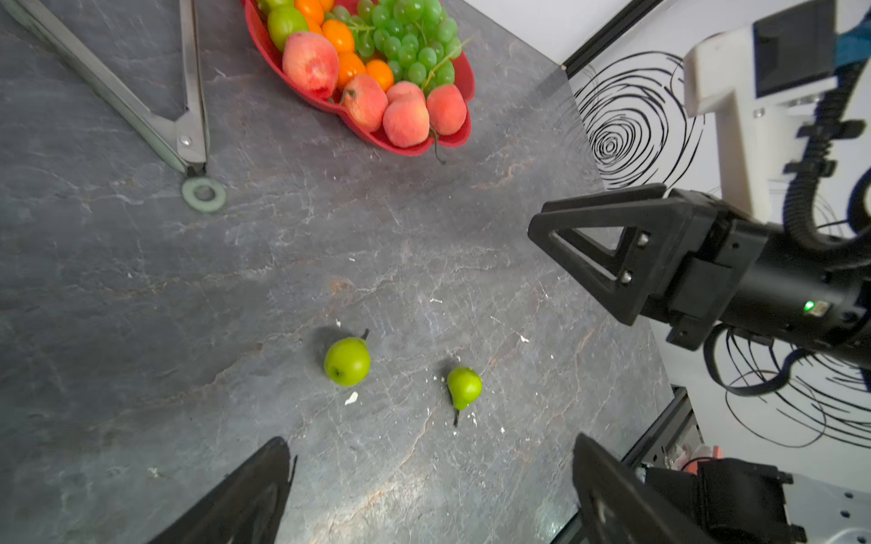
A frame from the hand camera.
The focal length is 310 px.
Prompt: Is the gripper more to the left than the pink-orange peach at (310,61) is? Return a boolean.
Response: False

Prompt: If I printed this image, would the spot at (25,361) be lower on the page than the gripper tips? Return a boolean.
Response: False.

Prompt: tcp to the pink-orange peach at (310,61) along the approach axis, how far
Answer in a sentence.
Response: The approach depth from the fingertips to the pink-orange peach at (310,61) is about 8 in.

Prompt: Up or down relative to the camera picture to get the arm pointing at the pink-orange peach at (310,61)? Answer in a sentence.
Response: As shown by the wrist cam, the gripper reaches the pink-orange peach at (310,61) in aim by moving up.

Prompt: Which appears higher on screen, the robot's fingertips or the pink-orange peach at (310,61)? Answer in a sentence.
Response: In the picture, the pink-orange peach at (310,61) appears higher than the robot's fingertips.

